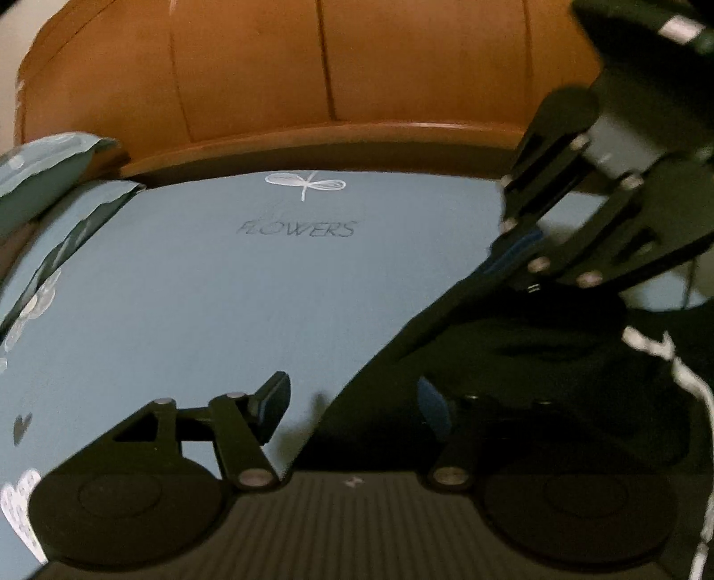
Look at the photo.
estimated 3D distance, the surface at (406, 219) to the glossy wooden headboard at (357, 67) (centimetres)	21.8
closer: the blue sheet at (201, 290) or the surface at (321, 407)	surface at (321, 407)
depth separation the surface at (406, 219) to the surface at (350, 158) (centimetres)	9.1
